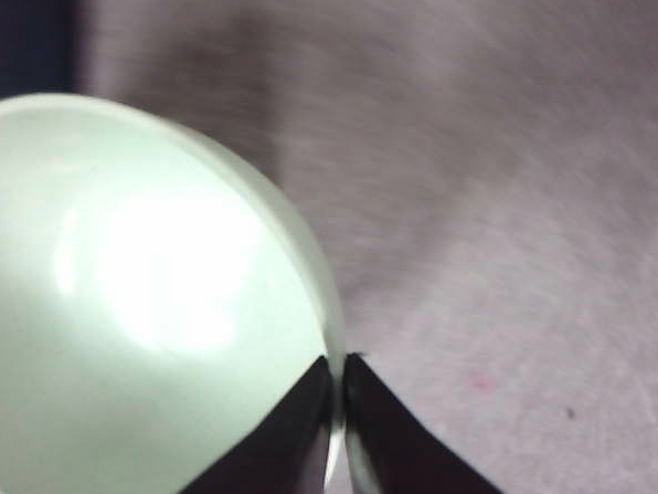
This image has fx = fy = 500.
pixel (592, 136) camera distance - 0.175 m.
camera distance difference pixel (463, 267) vs pixel (152, 466) - 0.030 m.
d(pixel (463, 267), pixel (213, 392)) - 0.103 m.
proximity winner pixel (54, 144) vs pixel (573, 80) - Pixel (54, 144).
lens-to-pixel (42, 111) distance - 0.119 m.
Distance (pixel (42, 111), pixel (54, 144)) - 0.019 m.
pixel (152, 466)–pixel (573, 80) distance - 0.190 m.
